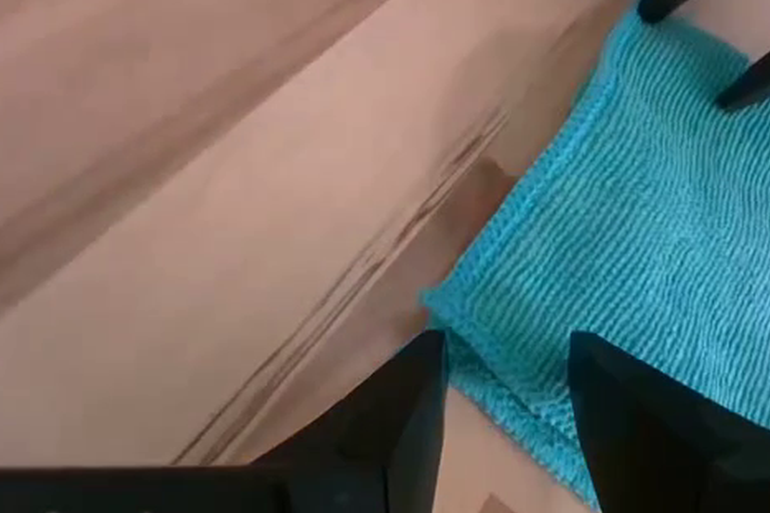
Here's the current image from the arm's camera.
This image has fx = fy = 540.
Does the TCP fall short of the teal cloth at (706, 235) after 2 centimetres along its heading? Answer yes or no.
yes
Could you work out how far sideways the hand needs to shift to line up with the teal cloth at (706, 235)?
6 centimetres to the right
